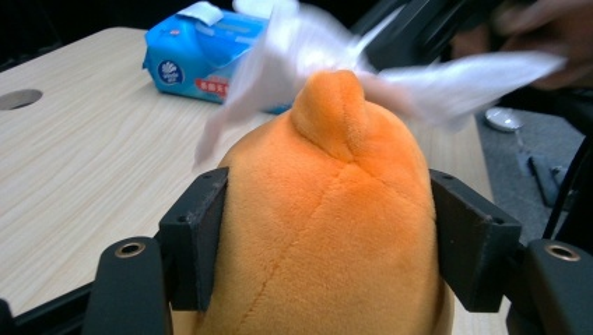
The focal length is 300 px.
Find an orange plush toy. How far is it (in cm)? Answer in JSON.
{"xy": [327, 260], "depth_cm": 7.2}
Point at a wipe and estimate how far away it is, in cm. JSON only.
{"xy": [305, 45], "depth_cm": 10.4}
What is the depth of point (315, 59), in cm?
10.4
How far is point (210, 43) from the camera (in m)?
0.313
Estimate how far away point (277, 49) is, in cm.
10.1
